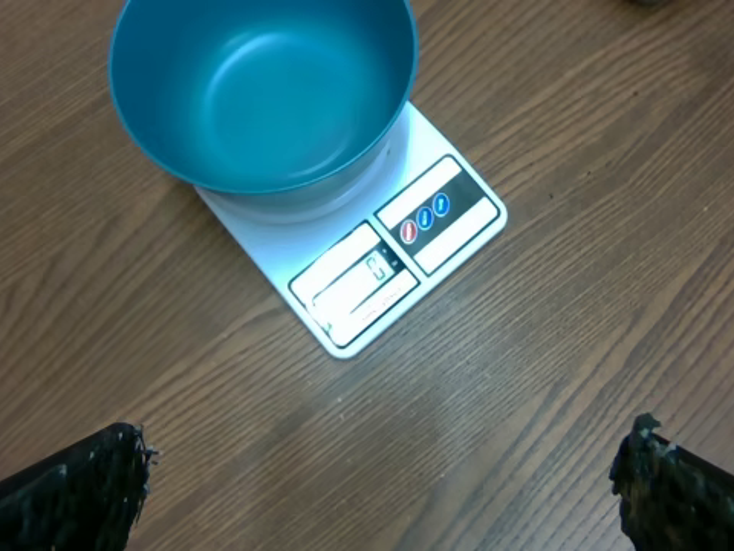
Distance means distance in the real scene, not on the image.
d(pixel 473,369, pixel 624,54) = 271 millimetres
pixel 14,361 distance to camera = 347 millimetres
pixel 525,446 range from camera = 314 millimetres
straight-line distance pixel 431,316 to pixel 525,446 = 103 millimetres
